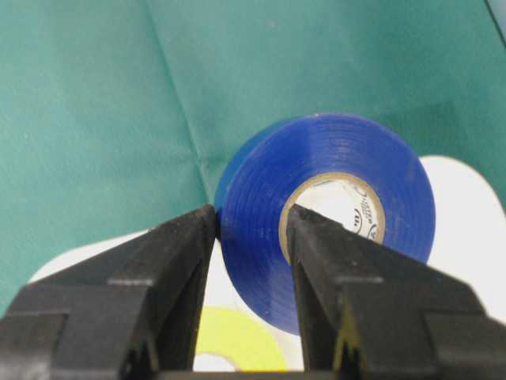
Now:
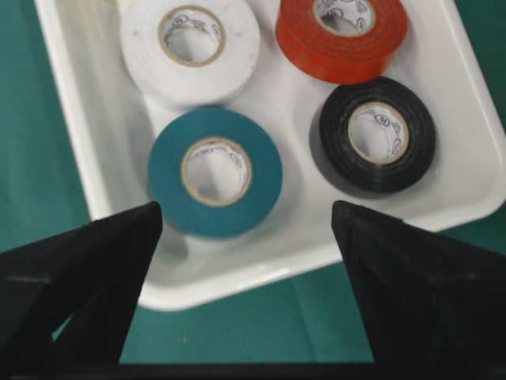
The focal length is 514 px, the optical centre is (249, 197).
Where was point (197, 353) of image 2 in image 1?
out of view
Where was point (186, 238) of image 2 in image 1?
out of view
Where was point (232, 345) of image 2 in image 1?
out of view
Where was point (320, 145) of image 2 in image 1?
out of view
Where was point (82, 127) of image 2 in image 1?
out of view
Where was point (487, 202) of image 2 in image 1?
out of view
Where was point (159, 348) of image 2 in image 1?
out of view
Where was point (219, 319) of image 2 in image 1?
out of view
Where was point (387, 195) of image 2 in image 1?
out of view
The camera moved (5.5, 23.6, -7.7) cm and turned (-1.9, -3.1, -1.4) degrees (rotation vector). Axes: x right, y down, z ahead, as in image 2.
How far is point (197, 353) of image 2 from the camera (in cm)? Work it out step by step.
Match in image 1: out of view, so can't triangulate
Depth ~ 27.2 cm
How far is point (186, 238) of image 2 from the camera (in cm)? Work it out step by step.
Match in image 1: out of view, so can't triangulate
Depth ~ 28.1 cm
